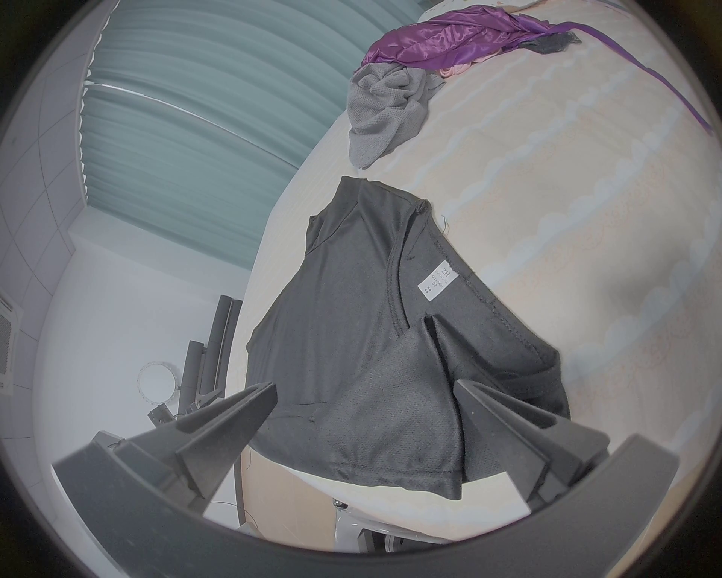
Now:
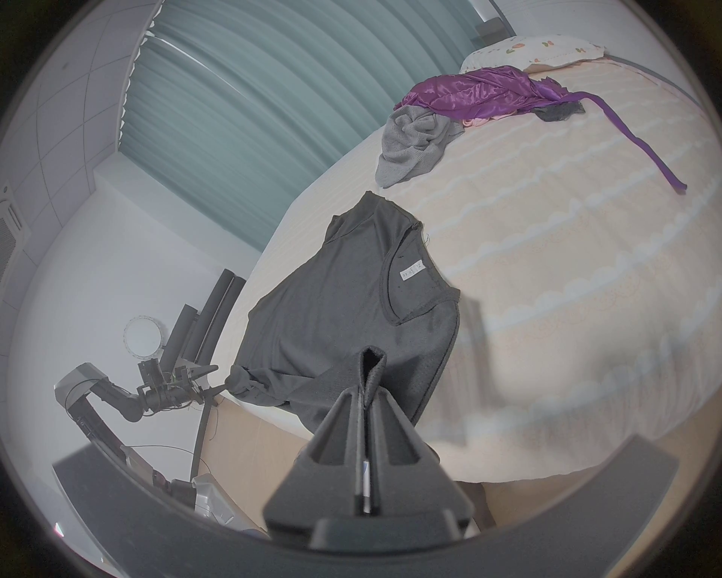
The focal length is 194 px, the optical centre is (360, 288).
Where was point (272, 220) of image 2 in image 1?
[256, 234]
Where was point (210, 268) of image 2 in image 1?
[206, 297]
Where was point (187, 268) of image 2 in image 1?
[183, 304]
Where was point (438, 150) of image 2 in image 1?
[421, 107]
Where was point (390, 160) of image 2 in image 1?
[363, 132]
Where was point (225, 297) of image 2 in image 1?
[227, 324]
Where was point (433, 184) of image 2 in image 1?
[427, 147]
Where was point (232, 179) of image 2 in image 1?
[206, 203]
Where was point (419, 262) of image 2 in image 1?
[443, 265]
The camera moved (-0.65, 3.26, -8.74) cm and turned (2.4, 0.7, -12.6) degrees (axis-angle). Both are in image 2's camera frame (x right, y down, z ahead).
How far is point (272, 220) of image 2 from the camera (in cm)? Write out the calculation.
Same point in image 1: (256, 234)
Lens distortion: too large to triangulate
Estimated depth ≈ 212.2 cm
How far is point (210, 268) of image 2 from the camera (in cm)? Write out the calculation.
Same point in image 1: (206, 297)
Lens distortion: too large to triangulate
Estimated depth ≈ 202.6 cm
